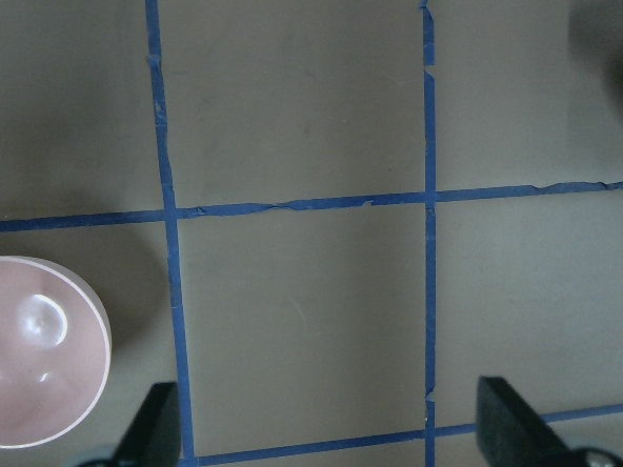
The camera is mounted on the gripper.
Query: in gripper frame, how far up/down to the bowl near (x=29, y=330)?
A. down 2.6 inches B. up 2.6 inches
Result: A. down 2.6 inches
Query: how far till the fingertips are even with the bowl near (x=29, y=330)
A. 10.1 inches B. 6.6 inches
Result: A. 10.1 inches
